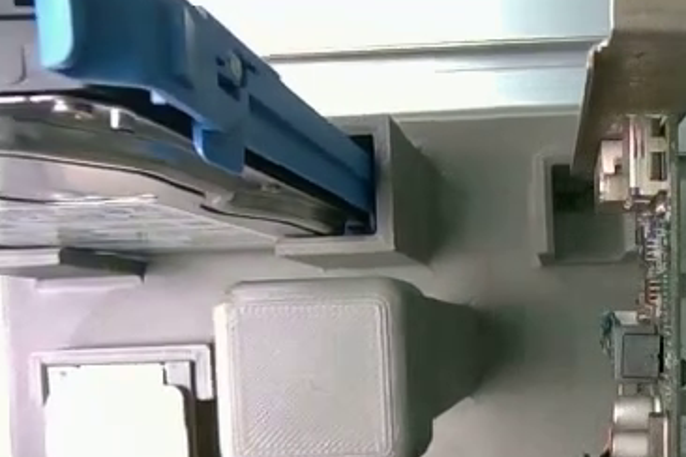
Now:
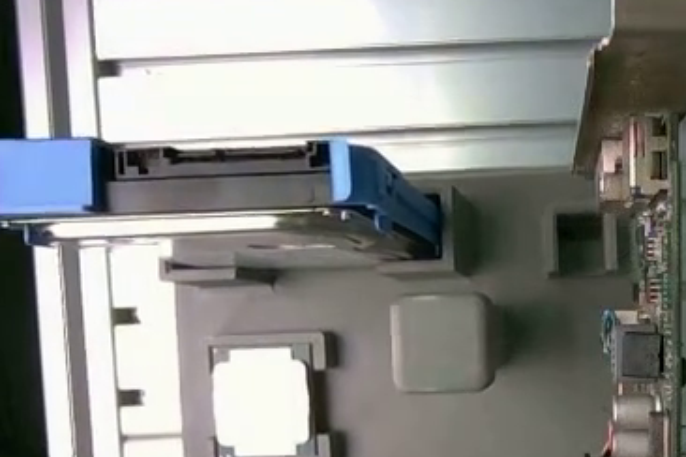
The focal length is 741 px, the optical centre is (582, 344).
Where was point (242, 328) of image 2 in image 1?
[96, 339]
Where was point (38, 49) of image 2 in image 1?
out of view
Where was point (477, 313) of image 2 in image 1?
[387, 321]
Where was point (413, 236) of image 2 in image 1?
[321, 195]
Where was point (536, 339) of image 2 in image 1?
[523, 354]
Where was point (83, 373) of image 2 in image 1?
out of view
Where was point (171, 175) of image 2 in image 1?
out of view
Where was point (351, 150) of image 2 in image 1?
out of view
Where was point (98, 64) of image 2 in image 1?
out of view
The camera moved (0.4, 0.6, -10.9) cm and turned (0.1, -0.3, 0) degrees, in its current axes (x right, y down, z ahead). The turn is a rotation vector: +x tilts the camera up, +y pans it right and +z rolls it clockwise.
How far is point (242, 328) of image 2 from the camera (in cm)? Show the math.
In image 1: (96, 339)
Lens distortion: small
Without the rotation = (96, 339) rotated by (-0.1, 0.3, 0) degrees = (102, 340)
Parallax in x = 102 − 242 = -140 px
Pixels from centre = 102 − 582 = -480 px
Depth = (focal length × move right − pixels from centre × move ahead) / parallax = (741 × 0.4 − (-480) × (-10.9)) / (-140) = (296.4 − 5232) / (-140) = -4935.6 / (-140) = 35.3 cm
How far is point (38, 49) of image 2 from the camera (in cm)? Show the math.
In image 1: out of view, so can't triangulate
Depth by eye ≈ 35.6 cm
